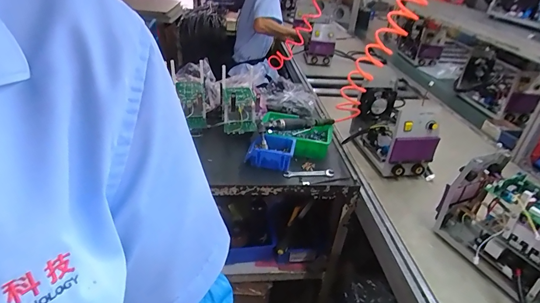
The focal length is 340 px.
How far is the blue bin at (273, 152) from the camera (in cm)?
109.3
